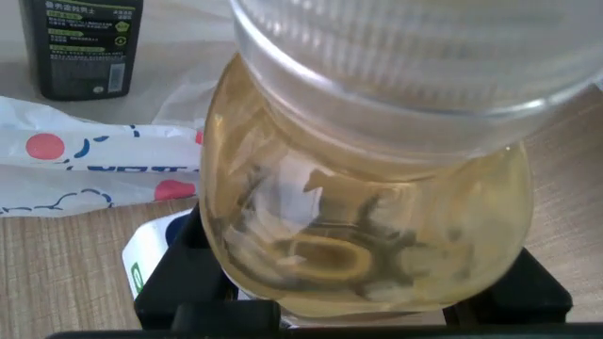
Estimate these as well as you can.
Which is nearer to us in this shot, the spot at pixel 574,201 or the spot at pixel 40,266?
spot at pixel 40,266
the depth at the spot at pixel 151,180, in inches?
7.8
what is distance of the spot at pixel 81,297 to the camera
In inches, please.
7.3
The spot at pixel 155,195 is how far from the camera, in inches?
8.2
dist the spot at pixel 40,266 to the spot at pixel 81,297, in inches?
1.2
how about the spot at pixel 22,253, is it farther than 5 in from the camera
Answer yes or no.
Yes.
